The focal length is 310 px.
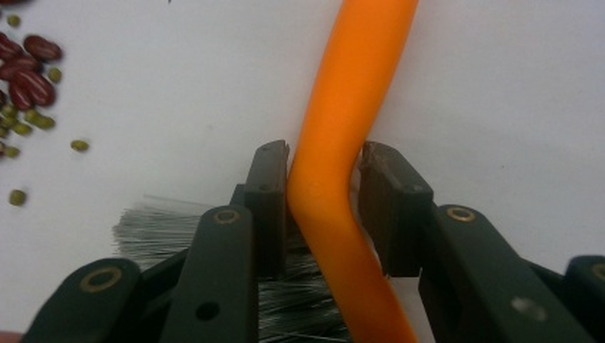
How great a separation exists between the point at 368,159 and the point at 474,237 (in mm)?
35

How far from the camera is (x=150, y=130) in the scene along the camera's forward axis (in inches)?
4.56

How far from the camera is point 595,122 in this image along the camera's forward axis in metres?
0.11

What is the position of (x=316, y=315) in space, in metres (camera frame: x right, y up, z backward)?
(0.004, -0.041, -0.088)

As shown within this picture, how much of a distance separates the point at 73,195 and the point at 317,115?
0.09 metres

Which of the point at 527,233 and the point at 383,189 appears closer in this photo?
the point at 383,189

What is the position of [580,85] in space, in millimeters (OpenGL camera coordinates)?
(103, 32, -114)

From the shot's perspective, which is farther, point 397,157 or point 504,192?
point 504,192

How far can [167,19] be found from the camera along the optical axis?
12.4cm

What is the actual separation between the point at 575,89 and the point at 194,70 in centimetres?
14.3

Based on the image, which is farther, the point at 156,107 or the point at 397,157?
the point at 156,107

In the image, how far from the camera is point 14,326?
0.10m

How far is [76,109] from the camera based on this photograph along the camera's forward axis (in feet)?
0.39

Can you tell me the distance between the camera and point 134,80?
0.12 m

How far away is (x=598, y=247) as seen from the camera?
0.340 ft

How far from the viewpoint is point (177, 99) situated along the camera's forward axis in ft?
0.39

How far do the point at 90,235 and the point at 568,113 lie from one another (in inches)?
6.99

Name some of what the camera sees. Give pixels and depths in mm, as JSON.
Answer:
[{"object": "brush handle", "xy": [336, 177], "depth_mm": 84}]
